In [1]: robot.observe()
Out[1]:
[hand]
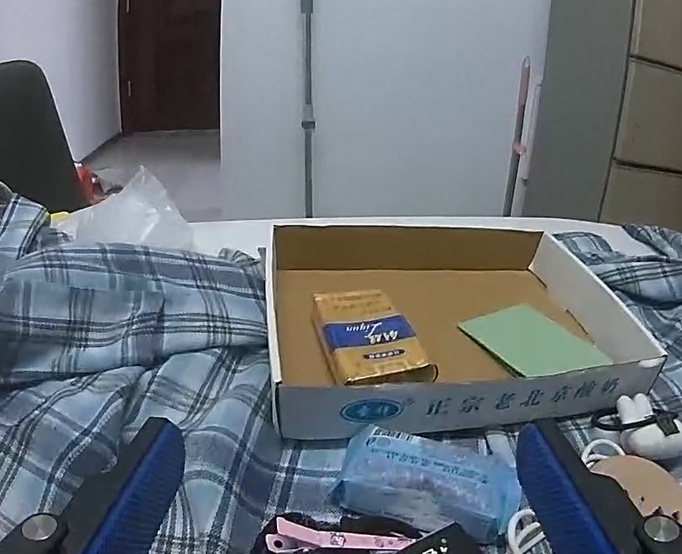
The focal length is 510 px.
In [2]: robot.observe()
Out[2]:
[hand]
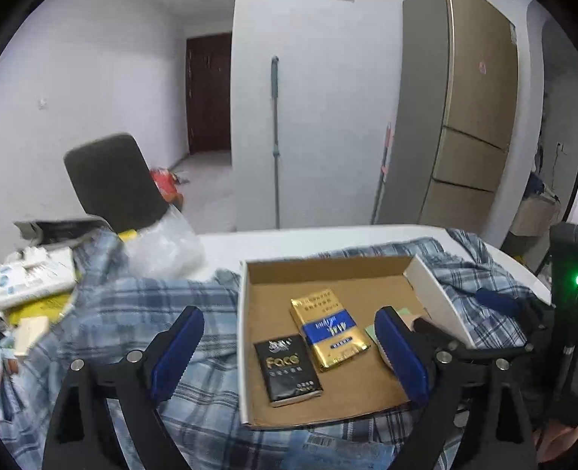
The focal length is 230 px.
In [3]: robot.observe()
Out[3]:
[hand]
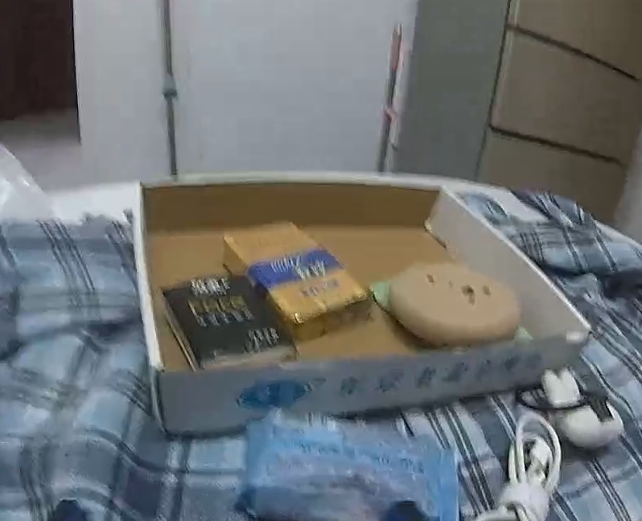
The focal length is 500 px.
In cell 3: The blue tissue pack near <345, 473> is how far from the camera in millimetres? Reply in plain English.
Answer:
About 164 millimeters.
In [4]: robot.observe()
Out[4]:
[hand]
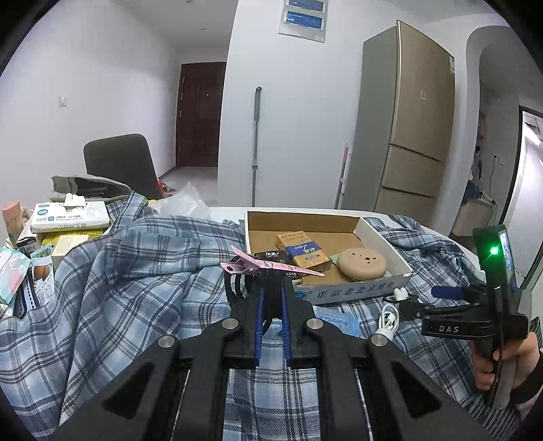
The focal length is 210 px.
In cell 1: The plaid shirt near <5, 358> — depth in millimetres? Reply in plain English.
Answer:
I'd say 244 millimeters.
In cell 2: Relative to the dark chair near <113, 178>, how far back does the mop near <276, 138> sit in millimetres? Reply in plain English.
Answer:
Estimated 574 millimeters.
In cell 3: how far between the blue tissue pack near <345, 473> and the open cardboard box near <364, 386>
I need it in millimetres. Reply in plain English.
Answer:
Just about 53 millimeters.
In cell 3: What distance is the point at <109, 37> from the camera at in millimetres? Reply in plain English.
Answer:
Around 1168 millimeters.
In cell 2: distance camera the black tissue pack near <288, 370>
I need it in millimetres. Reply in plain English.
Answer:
180 millimeters from the camera.
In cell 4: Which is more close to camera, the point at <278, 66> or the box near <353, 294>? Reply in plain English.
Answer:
The box near <353, 294> is closest.
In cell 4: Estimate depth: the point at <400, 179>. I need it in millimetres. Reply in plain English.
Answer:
Depth: 1015 millimeters.
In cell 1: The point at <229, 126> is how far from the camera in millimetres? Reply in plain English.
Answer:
Estimated at 1407 millimeters.
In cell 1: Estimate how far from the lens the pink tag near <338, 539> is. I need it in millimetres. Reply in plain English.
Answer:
185 millimeters from the camera.
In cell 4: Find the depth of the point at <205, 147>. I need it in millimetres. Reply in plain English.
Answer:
Close to 3684 millimeters.
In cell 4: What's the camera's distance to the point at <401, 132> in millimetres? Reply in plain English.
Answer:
The camera is 885 millimeters from the point at <401, 132>.
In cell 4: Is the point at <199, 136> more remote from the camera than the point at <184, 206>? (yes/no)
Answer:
yes
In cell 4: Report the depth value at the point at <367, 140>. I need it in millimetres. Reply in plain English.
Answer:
Maybe 1176 millimeters.
